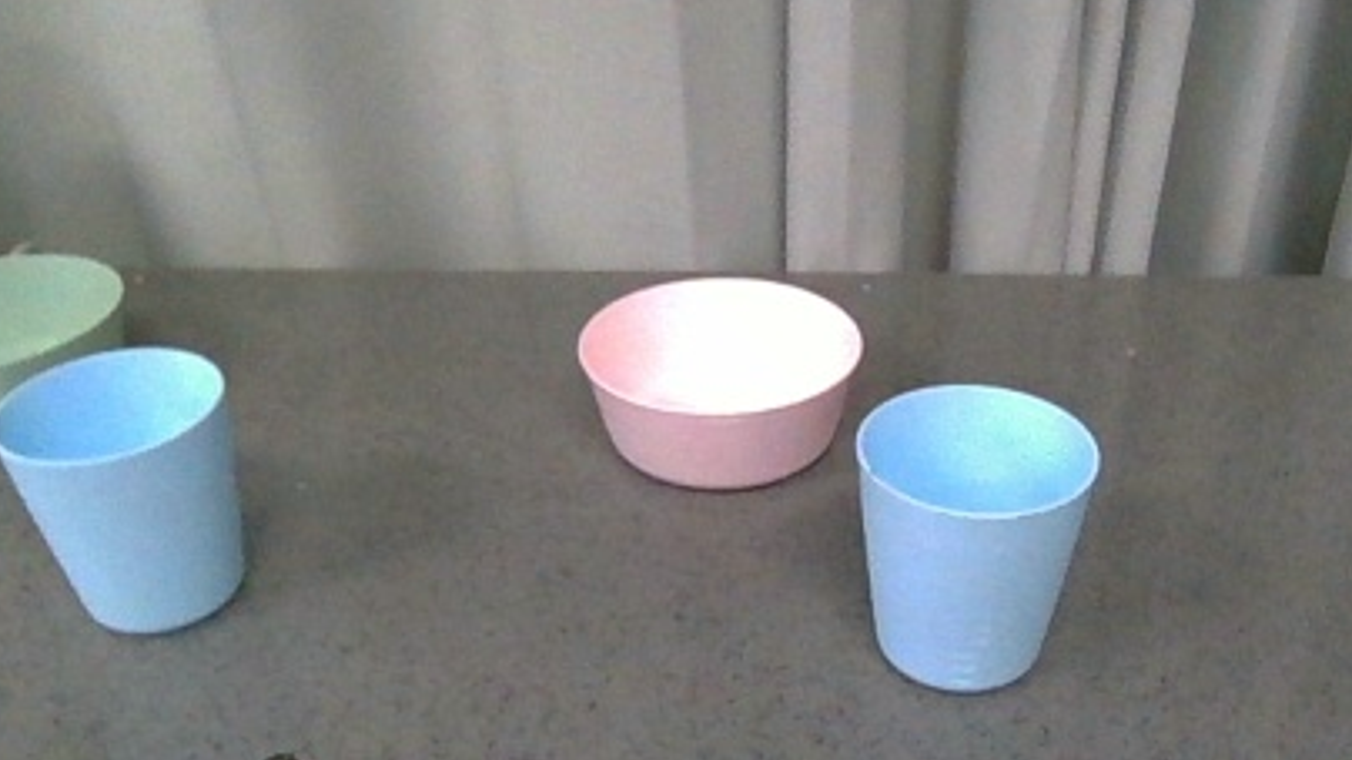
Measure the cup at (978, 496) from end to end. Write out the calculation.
Real span ≈ 10.3 cm
Edges: (978, 386), (978, 691)
Span in the image = 691 - 386 = 305 px
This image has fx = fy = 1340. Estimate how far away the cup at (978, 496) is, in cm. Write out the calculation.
Depth = focal length · real span / span in the image = 1340 · 10.3 / 305 = 45.3 cm
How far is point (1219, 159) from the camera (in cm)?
70.7
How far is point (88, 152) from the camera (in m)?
0.73
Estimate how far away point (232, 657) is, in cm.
46.4
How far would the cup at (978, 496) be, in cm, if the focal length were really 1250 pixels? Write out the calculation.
Depth = focal length · real span / span in the image = 1250 · 10.3 / 305 = 42.2 cm
